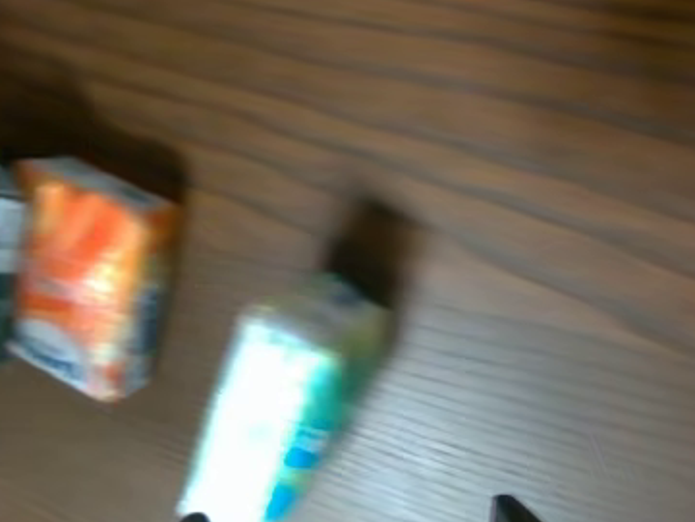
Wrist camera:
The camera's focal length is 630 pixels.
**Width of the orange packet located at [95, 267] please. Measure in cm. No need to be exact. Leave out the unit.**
5

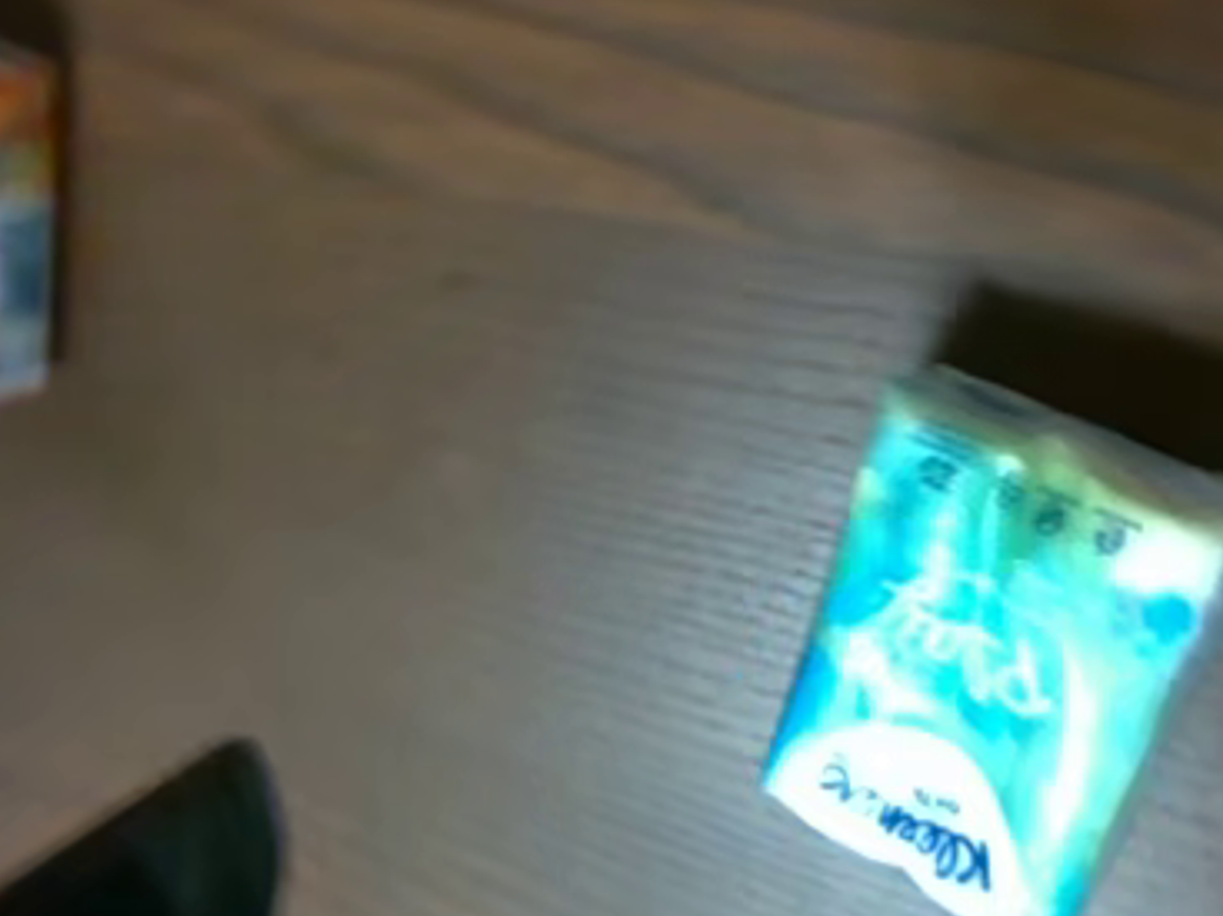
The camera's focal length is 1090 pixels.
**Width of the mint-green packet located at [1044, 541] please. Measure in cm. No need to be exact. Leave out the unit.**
5

